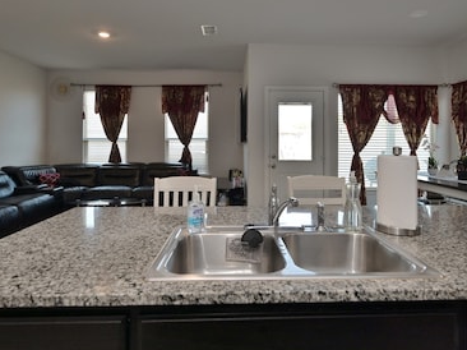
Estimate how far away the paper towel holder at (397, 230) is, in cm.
132.5
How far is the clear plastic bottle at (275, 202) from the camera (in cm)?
151.1
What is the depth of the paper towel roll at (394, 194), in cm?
132.0
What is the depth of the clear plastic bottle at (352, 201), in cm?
141.6
